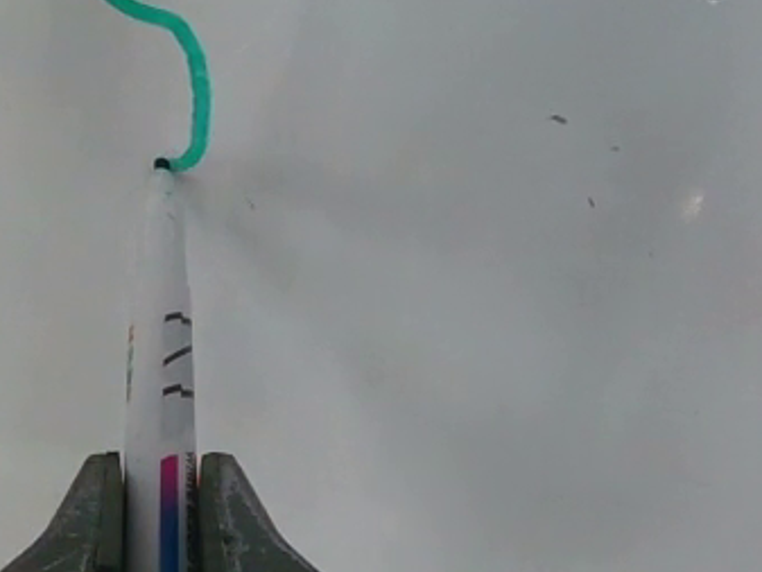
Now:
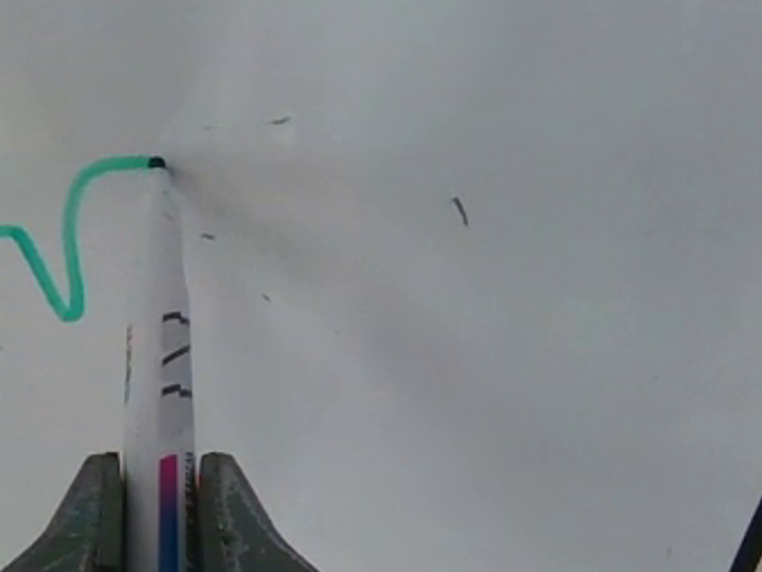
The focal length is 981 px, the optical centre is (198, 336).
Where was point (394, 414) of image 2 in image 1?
[662, 353]
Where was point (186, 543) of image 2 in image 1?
on the gripper
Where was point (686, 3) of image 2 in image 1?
out of view
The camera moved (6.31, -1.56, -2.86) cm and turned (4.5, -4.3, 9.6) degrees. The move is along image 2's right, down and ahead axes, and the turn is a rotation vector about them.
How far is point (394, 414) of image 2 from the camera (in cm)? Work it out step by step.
Same point in image 1: (662, 353)
Lens distortion: small
Corrected for the turn = (662, 353) rotated by (-4.5, 4.3, -9.6) degrees = (759, 345)
Shift in x = 759 - 394 = 365 px
Pixels from centre = 759 - 198 = 561 px
Depth = (focal length * move right - pixels from centre * move ahead) / shift = (981 * 6.31 - 561 * (-2.86)) / 365 = (6190.11 - (-1604.46)) / 365 = 7794.57 / 365 = 21.4 cm
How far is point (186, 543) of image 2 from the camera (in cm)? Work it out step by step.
Same point in image 1: it moves with the camera, so can't triangulate
Estimated depth ~ 10.8 cm
